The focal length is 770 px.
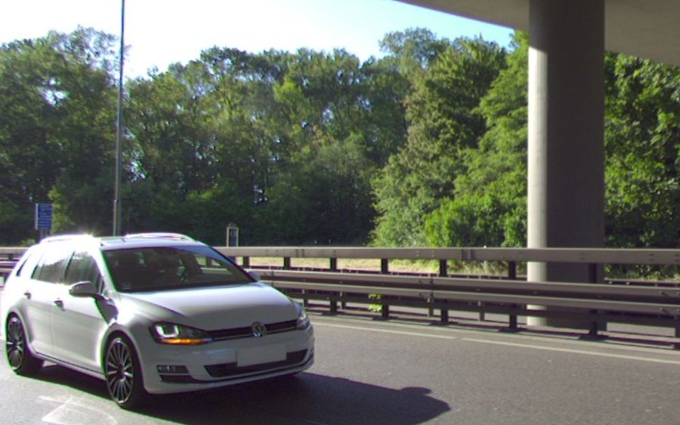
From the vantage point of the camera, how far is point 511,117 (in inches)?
1953

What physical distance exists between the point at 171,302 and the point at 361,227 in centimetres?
7183

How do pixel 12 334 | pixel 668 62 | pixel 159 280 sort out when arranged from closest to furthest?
pixel 12 334, pixel 159 280, pixel 668 62

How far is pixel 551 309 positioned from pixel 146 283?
5.62m

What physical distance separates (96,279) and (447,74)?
147 feet

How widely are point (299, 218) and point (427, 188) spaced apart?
3280 centimetres

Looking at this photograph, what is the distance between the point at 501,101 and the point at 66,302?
37474 millimetres

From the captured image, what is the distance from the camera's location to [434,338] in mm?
10244

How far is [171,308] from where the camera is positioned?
894 centimetres

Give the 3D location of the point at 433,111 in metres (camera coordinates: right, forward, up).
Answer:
(6.43, 51.74, 6.64)

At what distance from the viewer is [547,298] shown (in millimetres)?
9820

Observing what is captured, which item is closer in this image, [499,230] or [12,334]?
[12,334]

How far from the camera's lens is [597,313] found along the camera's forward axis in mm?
9642

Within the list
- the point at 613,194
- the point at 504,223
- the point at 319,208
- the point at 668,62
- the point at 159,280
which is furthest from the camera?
the point at 319,208

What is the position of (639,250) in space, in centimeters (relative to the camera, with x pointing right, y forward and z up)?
(366, 895, -45)

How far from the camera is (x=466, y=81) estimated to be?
5159 centimetres

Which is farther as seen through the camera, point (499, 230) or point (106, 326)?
point (499, 230)

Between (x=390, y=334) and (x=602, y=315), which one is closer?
(x=602, y=315)

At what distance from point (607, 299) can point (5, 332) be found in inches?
273

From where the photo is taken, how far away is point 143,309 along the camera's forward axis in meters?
8.80

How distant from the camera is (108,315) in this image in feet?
28.1

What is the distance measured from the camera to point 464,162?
159 feet

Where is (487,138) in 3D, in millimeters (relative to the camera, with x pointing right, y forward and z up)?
(9546, 48707, 4613)
